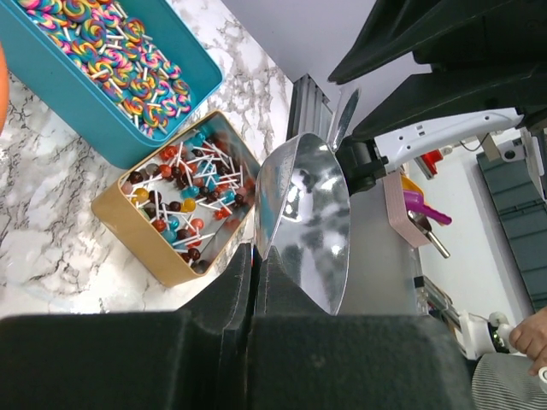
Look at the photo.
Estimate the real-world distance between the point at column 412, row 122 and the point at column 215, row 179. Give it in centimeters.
Approximately 26.4cm.
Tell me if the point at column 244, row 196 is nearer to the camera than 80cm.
Yes.
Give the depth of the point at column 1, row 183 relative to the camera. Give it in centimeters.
Approximately 25.2cm.
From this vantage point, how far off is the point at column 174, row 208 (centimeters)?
Approximately 35.3cm.
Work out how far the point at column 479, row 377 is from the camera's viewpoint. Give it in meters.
Approximately 0.842m.
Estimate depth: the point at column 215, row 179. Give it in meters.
Approximately 0.416m.
